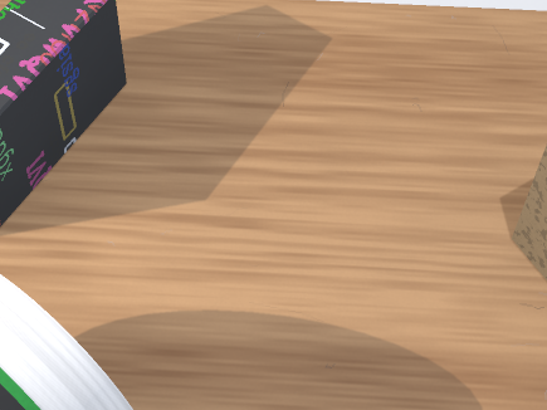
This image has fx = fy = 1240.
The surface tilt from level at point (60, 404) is 34 degrees.
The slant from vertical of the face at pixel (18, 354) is 78 degrees.
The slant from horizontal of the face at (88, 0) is 0 degrees.
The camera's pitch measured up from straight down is 30 degrees.
